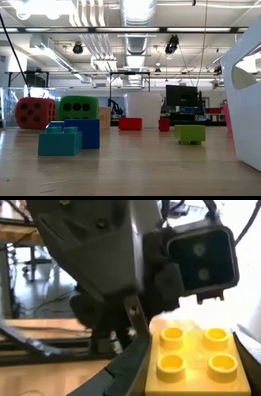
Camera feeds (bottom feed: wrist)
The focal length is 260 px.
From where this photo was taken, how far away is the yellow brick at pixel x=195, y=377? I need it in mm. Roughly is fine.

80

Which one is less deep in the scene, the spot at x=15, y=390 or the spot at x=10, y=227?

spot at x=15, y=390

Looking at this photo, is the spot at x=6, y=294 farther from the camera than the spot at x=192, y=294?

yes

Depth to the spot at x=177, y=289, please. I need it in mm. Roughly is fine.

180

